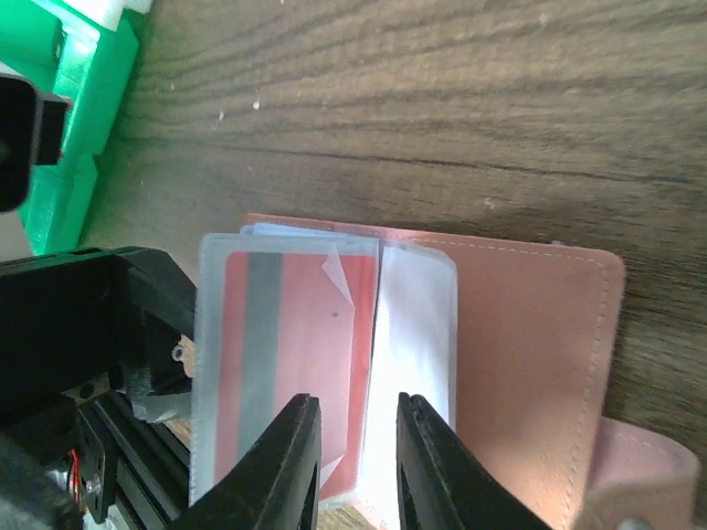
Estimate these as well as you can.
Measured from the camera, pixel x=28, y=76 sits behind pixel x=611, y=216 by 10.3 inches.
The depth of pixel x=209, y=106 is 9.5 inches.
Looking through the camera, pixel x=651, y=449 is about 3.9 inches away.
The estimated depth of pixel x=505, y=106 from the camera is 4.9 inches.
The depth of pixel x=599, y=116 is 4.2 inches.
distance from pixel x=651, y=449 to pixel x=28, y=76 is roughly 19.0 inches
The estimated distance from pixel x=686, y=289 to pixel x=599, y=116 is 1.8 inches.
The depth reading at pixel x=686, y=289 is 3.7 inches.
